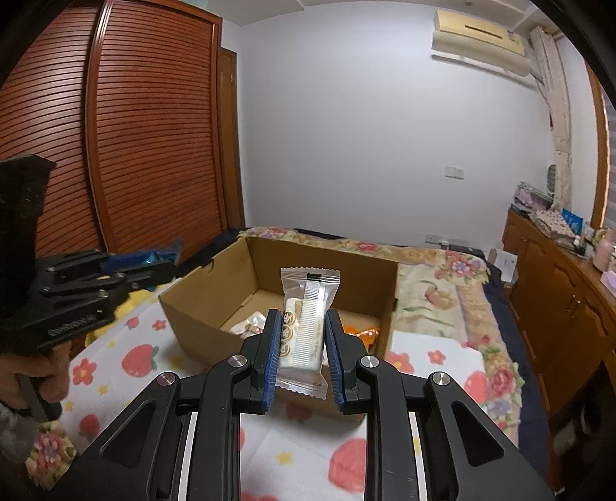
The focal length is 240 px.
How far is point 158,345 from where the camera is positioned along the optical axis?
356 millimetres

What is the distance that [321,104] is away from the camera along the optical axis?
5.571 feet

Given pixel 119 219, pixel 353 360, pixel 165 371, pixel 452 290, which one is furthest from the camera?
pixel 452 290

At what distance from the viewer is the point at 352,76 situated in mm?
1491

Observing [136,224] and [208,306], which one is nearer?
[208,306]

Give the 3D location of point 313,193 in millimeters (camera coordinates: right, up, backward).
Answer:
(106, 563, -2102)

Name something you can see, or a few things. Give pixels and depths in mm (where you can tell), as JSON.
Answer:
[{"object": "orange packet", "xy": [364, 335]}, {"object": "clear packet", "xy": [306, 328]}, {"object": "strawberry cloth", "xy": [116, 370], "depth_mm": 285}]

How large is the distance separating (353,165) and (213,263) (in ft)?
5.746

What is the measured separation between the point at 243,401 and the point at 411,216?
2.075 m

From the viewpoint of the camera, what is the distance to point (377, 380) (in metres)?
0.067

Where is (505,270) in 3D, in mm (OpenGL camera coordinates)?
(1586, -116, -1337)

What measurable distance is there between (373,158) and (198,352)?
188.5 cm

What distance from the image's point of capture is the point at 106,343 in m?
0.331

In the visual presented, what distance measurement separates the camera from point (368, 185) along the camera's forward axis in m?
1.887

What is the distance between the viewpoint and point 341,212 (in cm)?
208.5

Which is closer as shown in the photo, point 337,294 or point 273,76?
point 337,294

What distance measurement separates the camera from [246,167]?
220.7 cm

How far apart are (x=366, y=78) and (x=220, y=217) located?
61.55 inches
